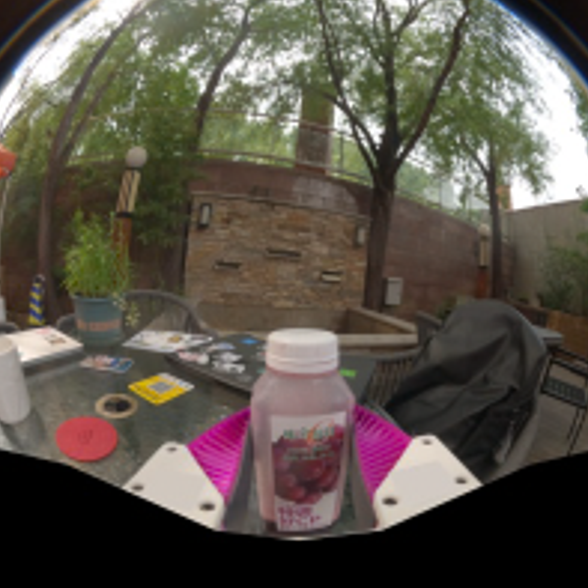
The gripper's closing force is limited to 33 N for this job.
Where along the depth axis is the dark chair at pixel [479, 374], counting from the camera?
1.3 feet
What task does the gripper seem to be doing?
Grasping or moving a bottled drink
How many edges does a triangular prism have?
Nine edges
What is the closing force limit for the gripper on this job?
The closing force is limited to 33 N.
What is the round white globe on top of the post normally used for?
It is a lamp normally used to light the area after dark.
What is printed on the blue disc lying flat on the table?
The flat disc is red, not blue.
